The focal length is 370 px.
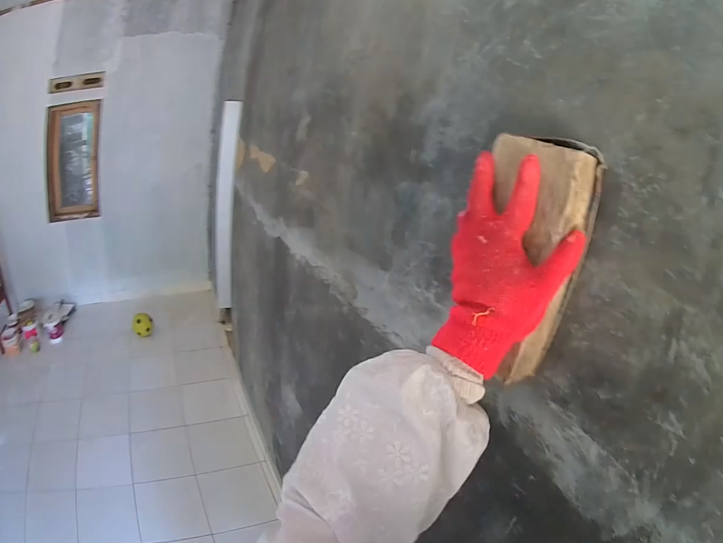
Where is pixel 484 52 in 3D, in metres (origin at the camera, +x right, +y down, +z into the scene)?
(0.133, -0.255, 0.357)

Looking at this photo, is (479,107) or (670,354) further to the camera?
(479,107)

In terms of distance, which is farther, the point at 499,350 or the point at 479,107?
the point at 479,107

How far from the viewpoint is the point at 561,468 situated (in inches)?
11.96

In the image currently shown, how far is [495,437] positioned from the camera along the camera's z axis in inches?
15.49

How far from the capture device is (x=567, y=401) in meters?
0.302

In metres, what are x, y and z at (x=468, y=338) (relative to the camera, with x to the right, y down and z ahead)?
(0.083, 0.052, 0.278)

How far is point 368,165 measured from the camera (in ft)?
1.996

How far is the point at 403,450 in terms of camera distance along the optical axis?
253 millimetres

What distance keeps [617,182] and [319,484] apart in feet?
1.112

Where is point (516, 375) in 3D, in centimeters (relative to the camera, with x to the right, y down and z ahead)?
(14.4, 9.7, 31.6)

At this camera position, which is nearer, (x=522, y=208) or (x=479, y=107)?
(x=522, y=208)

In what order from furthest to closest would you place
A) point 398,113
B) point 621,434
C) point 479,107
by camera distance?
point 398,113
point 479,107
point 621,434

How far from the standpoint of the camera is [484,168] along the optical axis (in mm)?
308

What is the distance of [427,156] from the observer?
0.469 m

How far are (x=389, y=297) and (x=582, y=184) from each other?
1.221 feet

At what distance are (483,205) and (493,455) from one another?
304mm

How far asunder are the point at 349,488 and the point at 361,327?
1.429ft

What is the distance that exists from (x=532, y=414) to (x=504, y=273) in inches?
6.97

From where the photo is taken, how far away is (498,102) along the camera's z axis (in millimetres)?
354

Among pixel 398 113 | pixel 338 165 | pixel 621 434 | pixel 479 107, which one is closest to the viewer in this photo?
pixel 621 434

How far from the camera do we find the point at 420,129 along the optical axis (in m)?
0.479

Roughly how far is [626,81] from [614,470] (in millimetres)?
350
